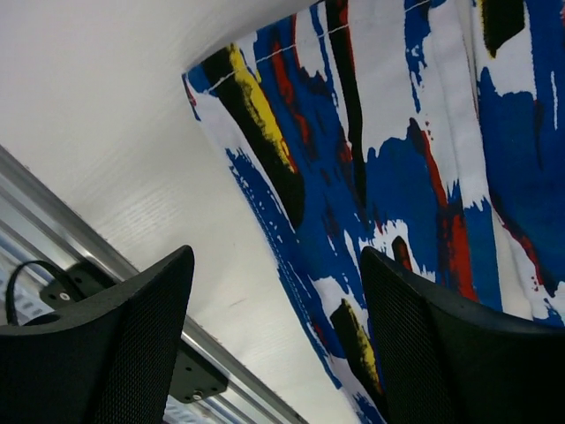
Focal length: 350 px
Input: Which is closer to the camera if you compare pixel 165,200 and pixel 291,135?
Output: pixel 291,135
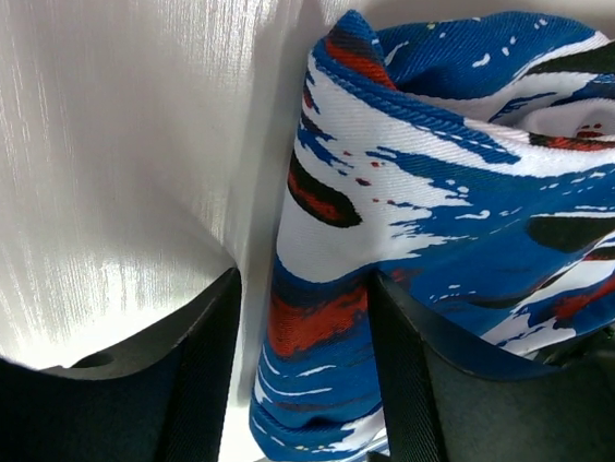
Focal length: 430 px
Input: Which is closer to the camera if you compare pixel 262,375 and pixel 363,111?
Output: pixel 363,111
